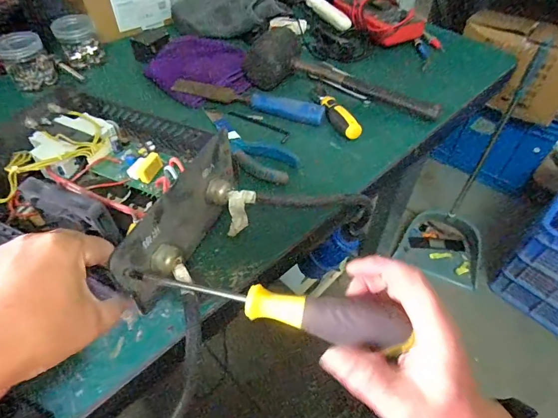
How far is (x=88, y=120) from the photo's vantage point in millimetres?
409

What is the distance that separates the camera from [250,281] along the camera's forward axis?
369 millimetres

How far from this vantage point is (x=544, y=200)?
1.542 metres

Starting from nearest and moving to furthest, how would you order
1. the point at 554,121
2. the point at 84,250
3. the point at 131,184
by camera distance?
the point at 84,250 < the point at 131,184 < the point at 554,121

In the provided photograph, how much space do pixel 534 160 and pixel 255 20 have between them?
136.8 cm

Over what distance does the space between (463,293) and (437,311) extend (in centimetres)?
124.5

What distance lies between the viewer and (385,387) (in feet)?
0.698

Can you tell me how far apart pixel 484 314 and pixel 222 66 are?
1.229 metres

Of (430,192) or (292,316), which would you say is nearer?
(292,316)

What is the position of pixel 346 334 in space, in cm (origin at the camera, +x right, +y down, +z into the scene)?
(4.3, 8.0, 23.5)

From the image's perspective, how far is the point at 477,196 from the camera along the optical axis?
1354mm

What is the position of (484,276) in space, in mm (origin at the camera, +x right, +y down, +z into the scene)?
(711, 234, 1279)

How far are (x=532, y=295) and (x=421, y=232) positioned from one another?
407mm

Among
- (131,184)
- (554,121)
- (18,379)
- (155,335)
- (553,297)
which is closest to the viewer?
(18,379)

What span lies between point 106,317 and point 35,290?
5.3cm

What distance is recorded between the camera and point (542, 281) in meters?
1.121

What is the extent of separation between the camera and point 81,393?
0.298 m

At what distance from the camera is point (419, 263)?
1333 millimetres

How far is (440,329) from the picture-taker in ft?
0.726

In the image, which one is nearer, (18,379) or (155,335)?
(18,379)

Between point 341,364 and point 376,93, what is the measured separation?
1.394ft

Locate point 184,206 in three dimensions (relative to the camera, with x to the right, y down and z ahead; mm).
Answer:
(-88, -2, 344)

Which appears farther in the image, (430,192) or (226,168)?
(430,192)
